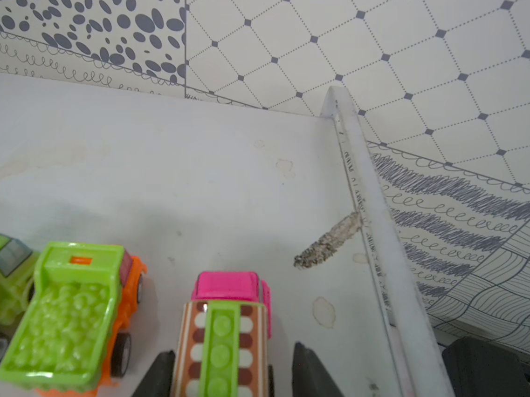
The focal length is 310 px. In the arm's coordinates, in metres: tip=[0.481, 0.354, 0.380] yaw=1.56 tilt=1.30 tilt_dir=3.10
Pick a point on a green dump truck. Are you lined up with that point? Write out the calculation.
Green dump truck: pixel (72, 318)
Going straight down, the gripper lands at: (233, 367)
Gap right in the picture ≈ -0.048 m
Gap up in the picture ≈ 0.006 m
Picture right, in the arm's axes = (cos(yaw), sin(yaw)) = (cos(1.56), sin(1.56)) = (0.011, 1.000)
Picture up, in the arm's axes = (-sin(yaw), cos(yaw)) = (-1.000, 0.011)
Move = gap right · picture right + gap up · picture up = -0.048 · (0.011, 1.000) + 0.006 · (-1.000, 0.011) = (-0.007, -0.048) m
New position = tip + move = (0.481, 0.354) + (-0.007, -0.048) = (0.474, 0.306) m
Distance to move = √((-0.007)² + (-0.048)²) = 0.049 m
Lined up (within 0.02 m)? 0.049 ≥ 0.02, so no
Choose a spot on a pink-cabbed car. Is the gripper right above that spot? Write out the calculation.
Pink-cabbed car: pixel (225, 351)
Going straight down, the gripper lands at: (233, 367)
Gap right in the picture ≈ -0.004 m
Gap up in the picture ≈ -0.002 m
Picture right, in the arm's axes = (cos(yaw), sin(yaw)) = (cos(1.56), sin(1.56)) = (0.011, 1.000)
Picture up, in the arm's axes = (-sin(yaw), cos(yaw)) = (-1.000, 0.011)
Move = gap right · picture right + gap up · picture up = -0.004 · (0.011, 1.000) + (-0.002) · (-1.000, 0.011) = (0.002, -0.004) m
New position = tip + move = (0.481, 0.354) + (0.002, -0.004) = (0.483, 0.350) m
Distance to move = √(0.002² + (-0.004)²) = 0.004 m
Lined up (within 0.02 m)? 0.004 < 0.02, so yes
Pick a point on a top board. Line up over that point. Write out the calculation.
Top board: pixel (127, 168)
Going straight down, the gripper lands at: (233, 367)
Gap right in the picture ≈ -0.058 m
Gap up in the picture ≈ 0.101 m
Picture right, in the arm's axes = (cos(yaw), sin(yaw)) = (cos(1.56), sin(1.56)) = (0.011, 1.000)
Picture up, in the arm's axes = (-sin(yaw), cos(yaw)) = (-1.000, 0.011)
Move = gap right · picture right + gap up · picture up = -0.058 · (0.011, 1.000) + 0.101 · (-1.000, 0.011) = (-0.102, -0.057) m
New position = tip + move = (0.481, 0.354) + (-0.102, -0.057) = (0.379, 0.297) m
Distance to move = √((-0.102)² + (-0.057)²) = 0.117 m
Already lined up (within 0.02 m)? 0.117 ≥ 0.02, so no
